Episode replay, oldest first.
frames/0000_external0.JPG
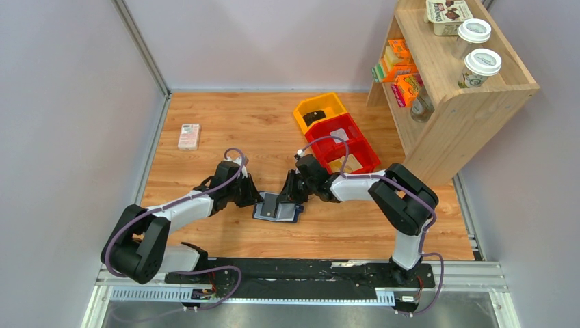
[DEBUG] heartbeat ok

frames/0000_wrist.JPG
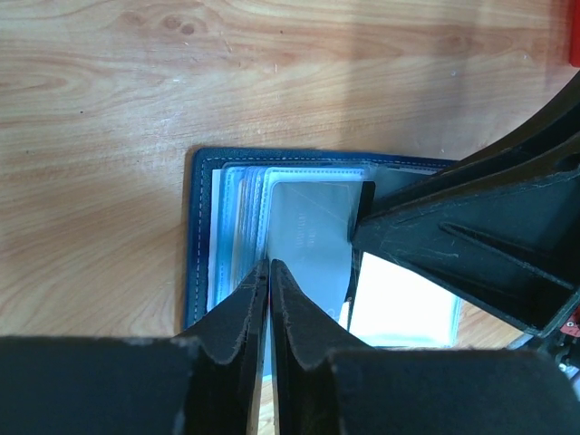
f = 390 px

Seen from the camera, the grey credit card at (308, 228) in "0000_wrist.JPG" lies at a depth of 16.0 cm.
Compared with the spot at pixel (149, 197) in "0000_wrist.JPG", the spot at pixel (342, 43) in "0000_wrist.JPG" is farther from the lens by 2.7 cm.
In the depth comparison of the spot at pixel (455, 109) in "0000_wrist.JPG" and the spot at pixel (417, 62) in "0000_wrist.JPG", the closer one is the spot at pixel (417, 62) in "0000_wrist.JPG".
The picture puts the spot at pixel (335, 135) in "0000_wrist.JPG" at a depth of 17.1 cm.
